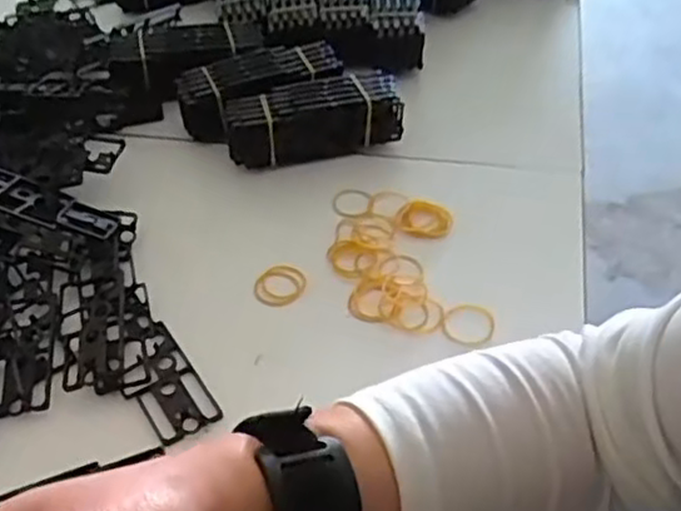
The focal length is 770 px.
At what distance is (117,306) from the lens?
47.9cm

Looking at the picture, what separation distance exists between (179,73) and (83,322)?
0.260 metres

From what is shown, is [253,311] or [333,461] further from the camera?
[253,311]

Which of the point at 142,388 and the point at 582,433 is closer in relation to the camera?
the point at 582,433

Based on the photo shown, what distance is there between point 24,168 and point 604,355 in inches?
16.22

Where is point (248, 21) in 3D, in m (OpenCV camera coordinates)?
(-0.081, -0.200, 0.683)

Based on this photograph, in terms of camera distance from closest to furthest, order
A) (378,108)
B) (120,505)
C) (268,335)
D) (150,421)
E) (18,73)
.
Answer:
1. (120,505)
2. (150,421)
3. (268,335)
4. (378,108)
5. (18,73)

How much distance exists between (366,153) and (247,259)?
145mm

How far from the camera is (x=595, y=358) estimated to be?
0.335 m

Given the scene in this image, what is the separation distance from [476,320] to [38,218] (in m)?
0.296

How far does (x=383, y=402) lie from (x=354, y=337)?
162mm

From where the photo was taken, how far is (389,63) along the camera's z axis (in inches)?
26.30

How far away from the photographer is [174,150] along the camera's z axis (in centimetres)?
60.7

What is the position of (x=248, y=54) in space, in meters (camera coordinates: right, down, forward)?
(-0.077, -0.163, 0.646)

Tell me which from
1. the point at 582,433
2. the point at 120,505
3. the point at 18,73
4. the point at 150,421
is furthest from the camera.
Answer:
the point at 18,73

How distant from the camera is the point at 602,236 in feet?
5.481

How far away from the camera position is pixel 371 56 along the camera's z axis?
65.3cm

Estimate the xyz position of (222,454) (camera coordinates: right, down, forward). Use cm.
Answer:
(-4.3, 7.3, 27.4)

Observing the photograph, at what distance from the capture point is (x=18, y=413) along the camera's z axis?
0.428 m

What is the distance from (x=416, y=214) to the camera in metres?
0.548

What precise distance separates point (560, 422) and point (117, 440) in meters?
0.235

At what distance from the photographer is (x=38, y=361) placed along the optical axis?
1.496ft
